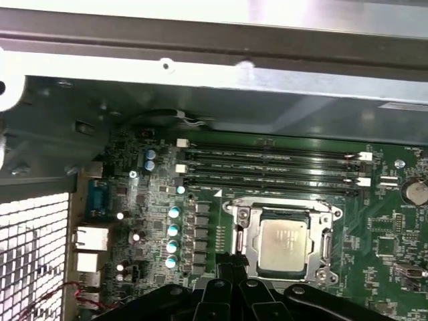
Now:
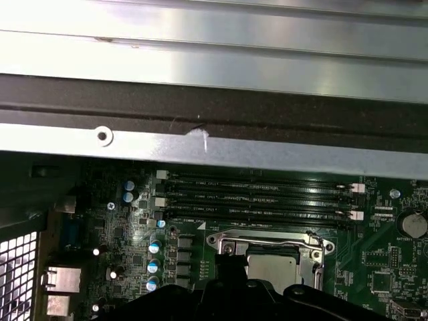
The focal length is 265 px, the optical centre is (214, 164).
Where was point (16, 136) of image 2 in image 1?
[93, 67]
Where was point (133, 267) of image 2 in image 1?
[154, 231]
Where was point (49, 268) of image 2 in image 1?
[79, 228]
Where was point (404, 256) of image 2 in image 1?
[407, 222]
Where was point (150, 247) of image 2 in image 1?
[170, 213]
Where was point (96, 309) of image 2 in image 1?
[121, 269]
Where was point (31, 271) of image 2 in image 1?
[64, 228]
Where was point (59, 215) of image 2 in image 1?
[86, 181]
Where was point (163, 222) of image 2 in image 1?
[183, 188]
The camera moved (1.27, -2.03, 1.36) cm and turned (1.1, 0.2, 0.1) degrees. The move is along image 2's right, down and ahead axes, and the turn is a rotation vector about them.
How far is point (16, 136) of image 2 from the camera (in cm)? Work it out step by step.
In image 1: (93, 67)
Lens distortion: small
Corrected for the turn = (93, 67) rotated by (-1.1, -0.2, -0.1) degrees = (93, 73)
Shift in x = 93 - 16 = 77 px
Pixels from centre = 93 - 214 = -121 px
Depth = (focal length * move right - pixels from centre * move ahead) / shift = (265 * 1.27 - (-121) * 1.36) / 77 = (336.55 - (-164.56)) / 77 = 501.11 / 77 = 6.5 cm
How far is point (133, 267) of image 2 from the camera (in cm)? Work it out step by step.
In image 1: (154, 231)
Lens distortion: small
Corrected for the turn = (154, 231) rotated by (-1.1, -0.2, -0.1) degrees = (153, 237)
Shift in y = 237 - 267 = -30 px
Pixels from centre = 237 - 164 = 73 px
Depth = (focal length * move down - pixels from centre * move ahead) / shift = (265 * (-2.03) - 73 * 1.36) / (-30) = (-537.95 - 99.28) / (-30) = -637.23 / (-30) = 21.2 cm
